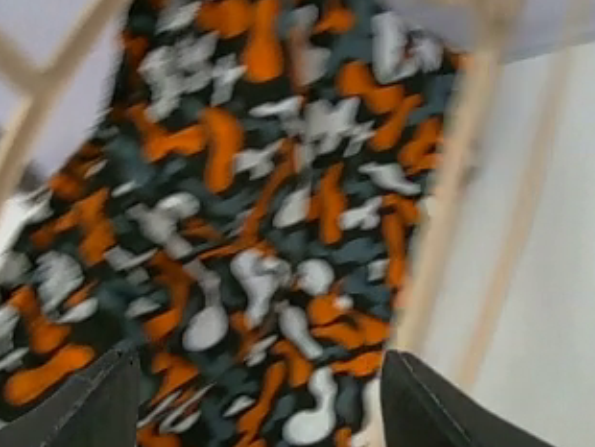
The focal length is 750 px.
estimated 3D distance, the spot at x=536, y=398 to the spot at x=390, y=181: 210 millimeters
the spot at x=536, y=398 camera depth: 593 millimeters
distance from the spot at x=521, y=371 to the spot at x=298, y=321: 184 millimeters
